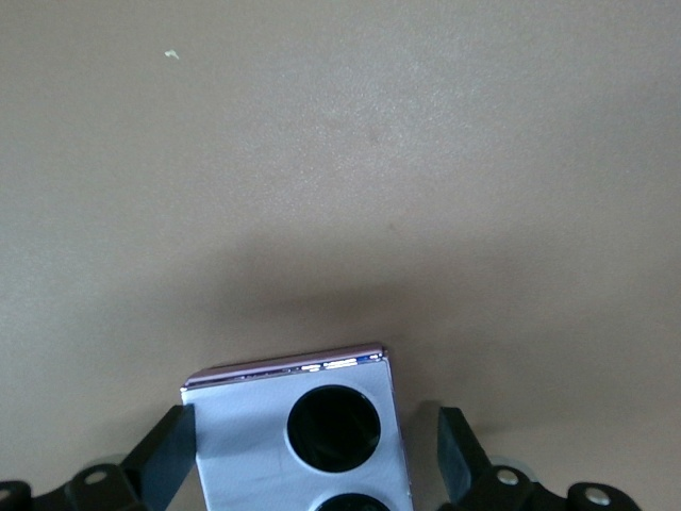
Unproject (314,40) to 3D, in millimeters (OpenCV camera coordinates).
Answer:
(-10, -76, 142)

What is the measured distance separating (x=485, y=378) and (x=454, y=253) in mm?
48

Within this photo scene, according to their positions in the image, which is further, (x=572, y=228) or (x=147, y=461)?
(x=572, y=228)

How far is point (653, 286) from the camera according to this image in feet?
0.485

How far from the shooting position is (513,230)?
148mm

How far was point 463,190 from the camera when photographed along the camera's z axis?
147mm

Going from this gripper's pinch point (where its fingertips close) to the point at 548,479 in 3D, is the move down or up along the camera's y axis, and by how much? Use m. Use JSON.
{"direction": "down", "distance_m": 0.022}

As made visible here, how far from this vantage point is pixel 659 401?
152mm

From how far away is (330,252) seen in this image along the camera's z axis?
0.494ft

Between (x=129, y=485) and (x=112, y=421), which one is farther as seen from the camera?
(x=112, y=421)

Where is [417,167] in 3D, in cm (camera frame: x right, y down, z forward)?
(2.6, -3.3, 14.6)

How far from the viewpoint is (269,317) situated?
154 mm

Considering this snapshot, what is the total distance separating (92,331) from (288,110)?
0.365 feet

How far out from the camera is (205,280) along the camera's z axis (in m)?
0.153

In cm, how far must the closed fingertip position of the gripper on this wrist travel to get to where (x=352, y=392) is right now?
3.2

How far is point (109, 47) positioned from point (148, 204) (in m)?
0.056

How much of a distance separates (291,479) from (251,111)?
0.429ft

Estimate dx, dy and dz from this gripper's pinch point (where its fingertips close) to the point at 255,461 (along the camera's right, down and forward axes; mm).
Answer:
(-20, 8, -21)

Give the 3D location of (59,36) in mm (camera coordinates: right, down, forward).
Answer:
(-100, -79, 144)

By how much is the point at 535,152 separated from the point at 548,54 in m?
0.033

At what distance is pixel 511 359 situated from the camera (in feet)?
0.501

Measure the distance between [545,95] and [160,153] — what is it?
138 millimetres

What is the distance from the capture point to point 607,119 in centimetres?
14.3

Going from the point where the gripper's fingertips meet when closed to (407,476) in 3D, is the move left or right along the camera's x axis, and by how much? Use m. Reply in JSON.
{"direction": "right", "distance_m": 0.033}

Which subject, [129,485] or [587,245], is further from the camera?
[587,245]
